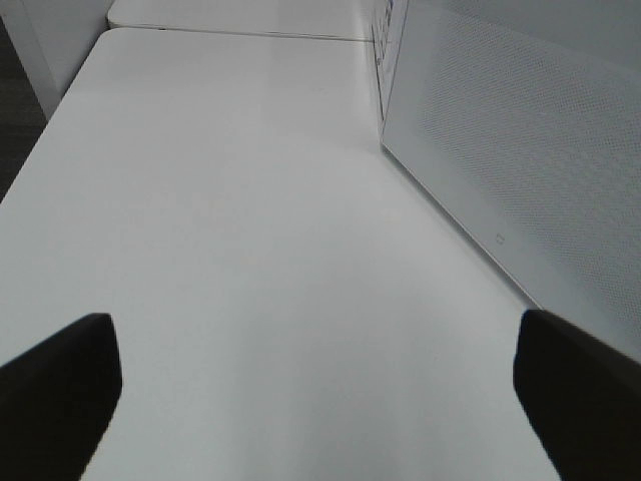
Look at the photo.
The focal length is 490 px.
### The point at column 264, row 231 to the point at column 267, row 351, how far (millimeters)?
115 mm.

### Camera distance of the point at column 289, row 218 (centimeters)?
44.7 cm.

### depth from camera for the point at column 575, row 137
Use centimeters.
30.6 cm.

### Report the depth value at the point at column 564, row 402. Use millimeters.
102 mm.

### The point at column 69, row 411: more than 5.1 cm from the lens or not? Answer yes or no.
Yes.

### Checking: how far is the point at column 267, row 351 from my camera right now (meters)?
0.357 m.

